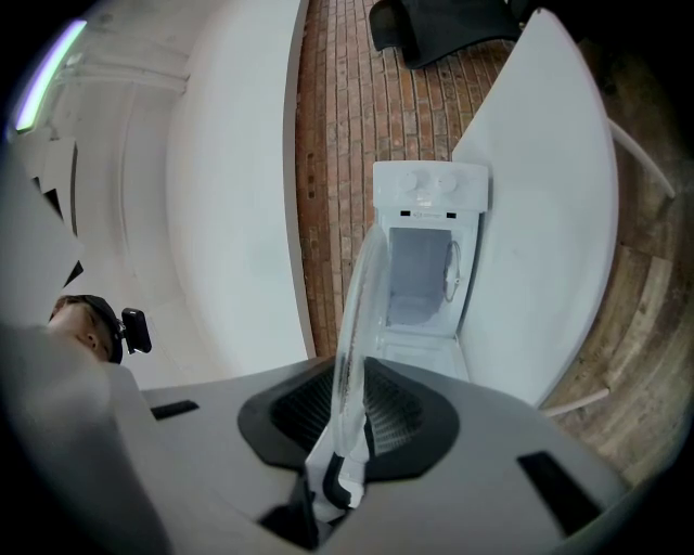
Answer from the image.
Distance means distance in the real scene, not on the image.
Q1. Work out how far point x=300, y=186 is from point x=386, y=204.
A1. 59.4 cm

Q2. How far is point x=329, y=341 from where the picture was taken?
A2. 101.9 cm

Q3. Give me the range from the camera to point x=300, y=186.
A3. 73.6 cm

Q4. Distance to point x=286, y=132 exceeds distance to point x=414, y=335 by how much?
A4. 12.5 cm

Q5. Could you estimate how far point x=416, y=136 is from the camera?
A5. 50.8 cm

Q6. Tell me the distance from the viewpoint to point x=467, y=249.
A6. 33.2 cm

